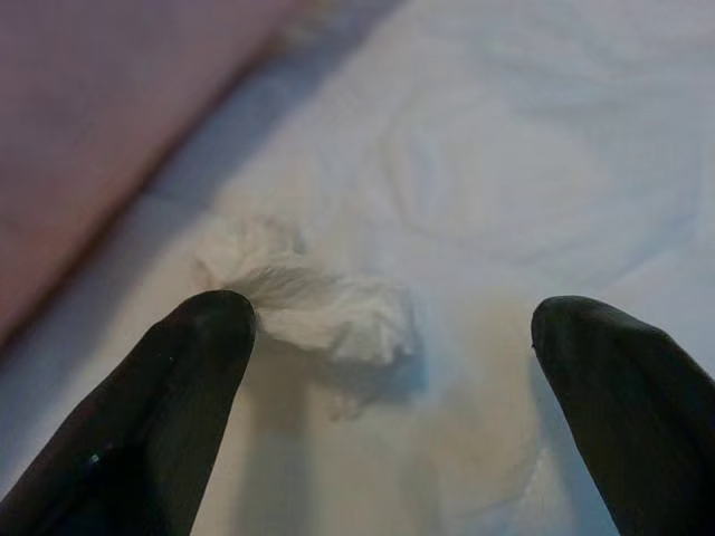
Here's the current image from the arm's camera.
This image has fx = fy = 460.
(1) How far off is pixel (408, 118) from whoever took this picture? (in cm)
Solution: 17.6 centimeters
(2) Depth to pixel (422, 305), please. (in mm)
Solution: 125 millimeters
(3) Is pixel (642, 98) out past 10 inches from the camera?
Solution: Nope
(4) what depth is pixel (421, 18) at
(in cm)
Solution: 22.2 centimeters
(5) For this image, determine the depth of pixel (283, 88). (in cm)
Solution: 19.9 centimeters
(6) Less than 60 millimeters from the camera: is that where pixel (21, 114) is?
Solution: Nope
